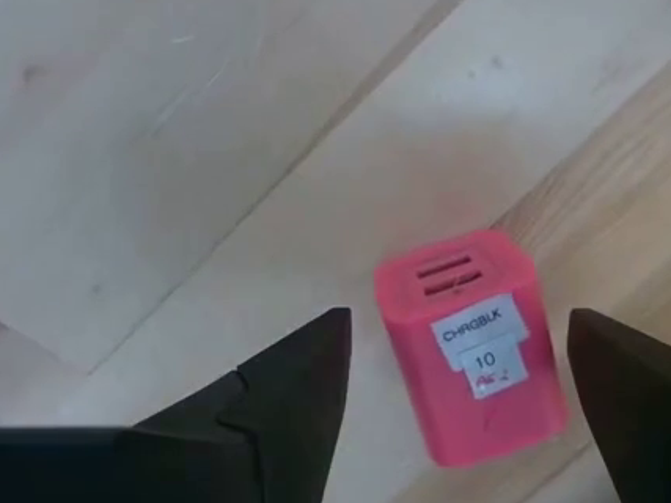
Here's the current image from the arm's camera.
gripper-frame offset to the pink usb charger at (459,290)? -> left by 1 mm, up by 10 mm, back by 4 mm
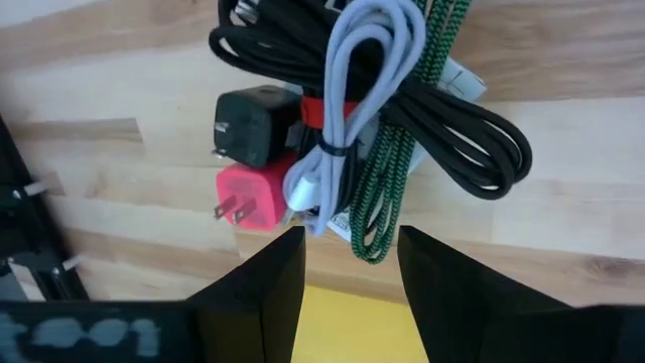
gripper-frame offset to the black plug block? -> left by 41 mm, up by 36 mm, forward by 53 mm
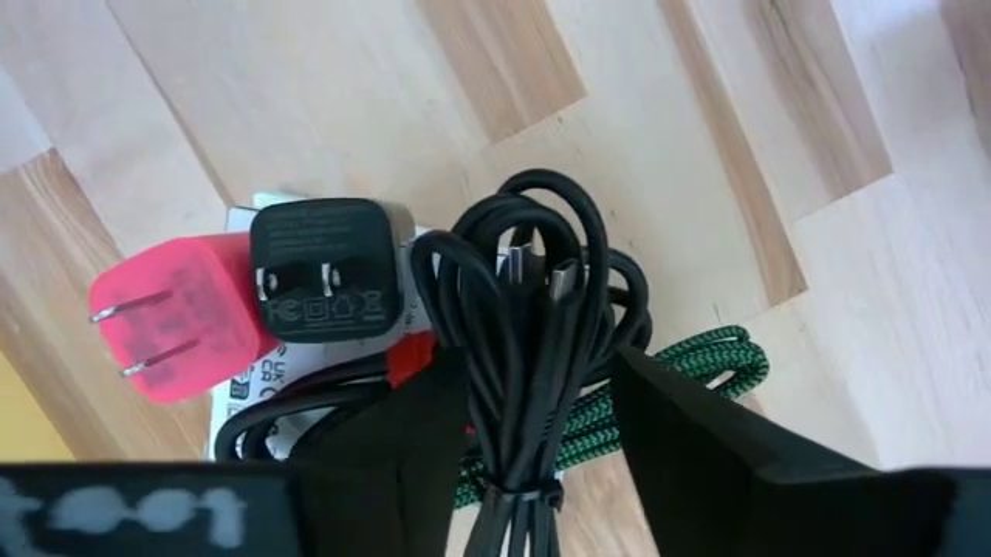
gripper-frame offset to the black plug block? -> left by 48 mm, up by 27 mm, forward by 10 mm
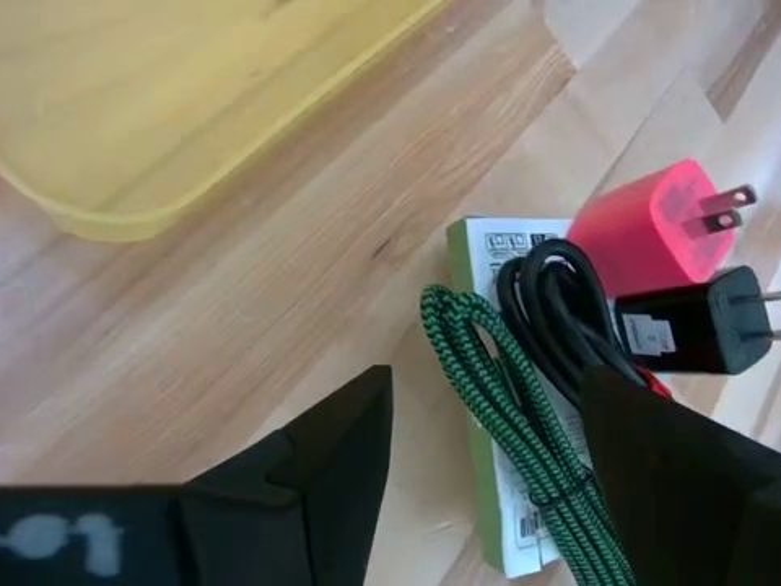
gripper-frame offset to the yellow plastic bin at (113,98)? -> left by 105 mm, up by 58 mm, forward by 63 mm
